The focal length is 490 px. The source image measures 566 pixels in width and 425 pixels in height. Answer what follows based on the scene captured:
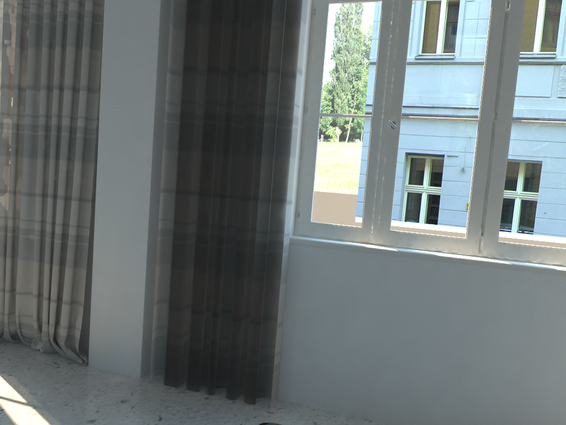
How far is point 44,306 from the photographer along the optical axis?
121 inches

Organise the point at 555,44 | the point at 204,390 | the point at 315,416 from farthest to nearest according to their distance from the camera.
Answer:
the point at 204,390 > the point at 315,416 > the point at 555,44

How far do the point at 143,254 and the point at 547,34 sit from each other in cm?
239

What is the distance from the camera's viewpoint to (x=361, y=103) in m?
2.63

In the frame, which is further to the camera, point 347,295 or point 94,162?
point 94,162

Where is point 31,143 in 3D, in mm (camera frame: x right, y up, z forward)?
(-1594, 478, 3103)

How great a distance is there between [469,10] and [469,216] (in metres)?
1.03

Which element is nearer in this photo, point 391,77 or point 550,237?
point 550,237

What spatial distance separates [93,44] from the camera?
296 cm

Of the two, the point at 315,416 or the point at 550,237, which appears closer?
the point at 550,237

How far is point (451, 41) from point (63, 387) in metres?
2.76

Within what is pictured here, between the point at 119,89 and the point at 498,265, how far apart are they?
226 cm

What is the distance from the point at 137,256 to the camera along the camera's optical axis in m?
2.86

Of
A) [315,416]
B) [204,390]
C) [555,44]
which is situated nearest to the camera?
[555,44]

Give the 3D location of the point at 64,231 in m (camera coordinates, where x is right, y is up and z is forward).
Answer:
(-1.37, -0.08, 3.08)

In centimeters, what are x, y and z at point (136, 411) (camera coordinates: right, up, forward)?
(-75, -98, 250)

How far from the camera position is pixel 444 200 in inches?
99.5

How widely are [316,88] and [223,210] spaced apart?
0.84m

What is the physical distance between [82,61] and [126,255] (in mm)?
1193

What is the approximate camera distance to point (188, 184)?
2.72 m

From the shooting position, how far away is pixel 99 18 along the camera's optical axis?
9.68 feet

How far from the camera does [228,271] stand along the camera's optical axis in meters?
2.79

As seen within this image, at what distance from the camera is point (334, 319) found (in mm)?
2636
